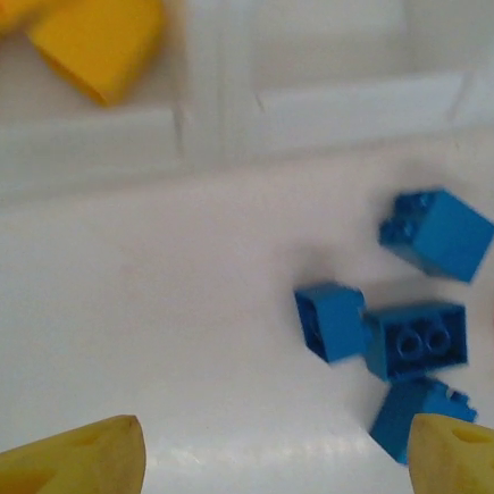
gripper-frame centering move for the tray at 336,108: right: 2.5cm, up: 5.4cm
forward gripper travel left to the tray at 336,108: 11.9cm
